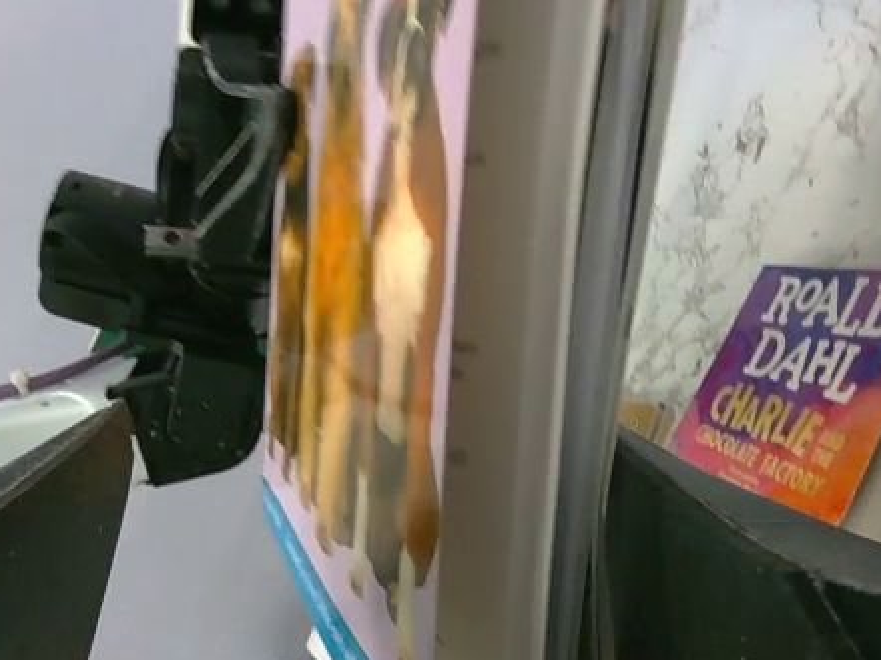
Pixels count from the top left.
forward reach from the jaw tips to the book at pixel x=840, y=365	10.5 centimeters
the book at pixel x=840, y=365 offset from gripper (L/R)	19.8 centimeters right
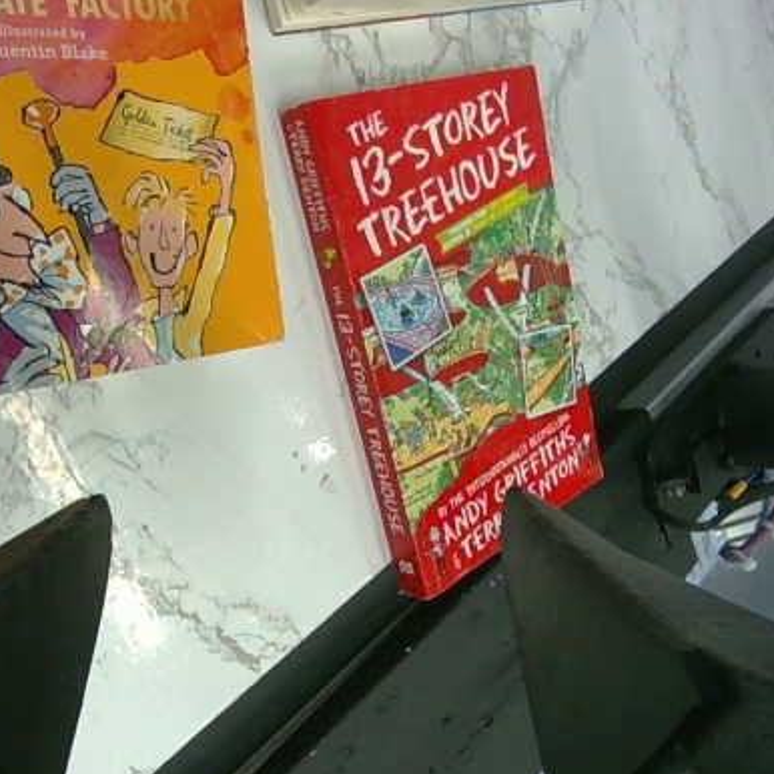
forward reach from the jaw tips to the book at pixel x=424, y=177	18.7 centimeters
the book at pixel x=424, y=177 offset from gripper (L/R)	4.6 centimeters right
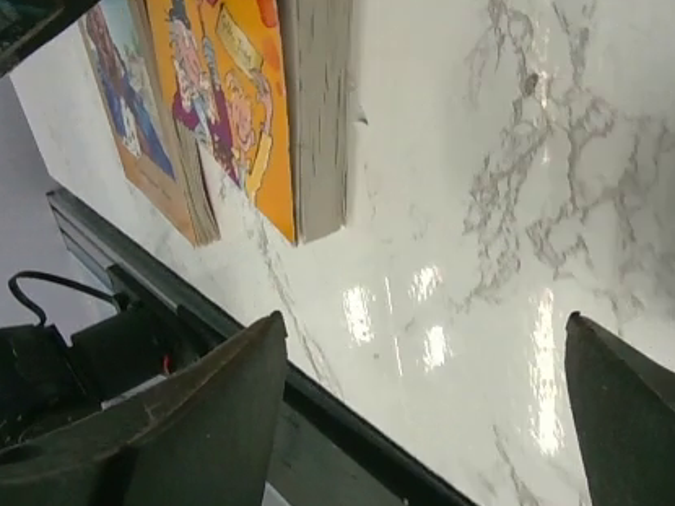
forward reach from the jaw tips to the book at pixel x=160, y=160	19.1 centimeters
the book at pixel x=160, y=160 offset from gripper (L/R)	15.2 centimeters left
